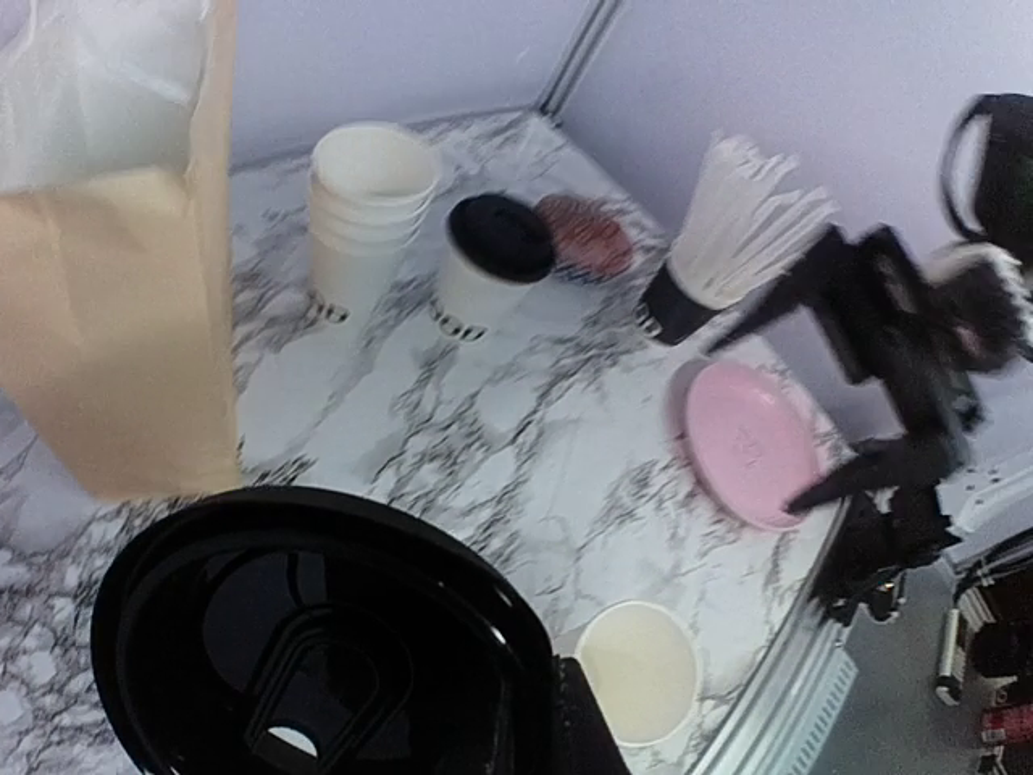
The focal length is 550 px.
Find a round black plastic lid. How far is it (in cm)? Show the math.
Position in the image: (504, 238)
Opposite edges: (453, 213), (554, 263)
Span in pixels = sqrt((554 - 453)^2 + (263 - 213)^2) = 113 px
True span ≈ 8.6 cm
Distance = focal length * true span / span in pixels = 550 * 8.6 / 113 = 41.9 cm
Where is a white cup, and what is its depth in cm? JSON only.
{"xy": [636, 654], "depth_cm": 31.2}
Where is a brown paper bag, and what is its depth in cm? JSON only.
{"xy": [117, 305], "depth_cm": 15.9}
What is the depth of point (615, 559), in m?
0.437
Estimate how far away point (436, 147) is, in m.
0.618
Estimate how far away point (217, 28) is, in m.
0.186
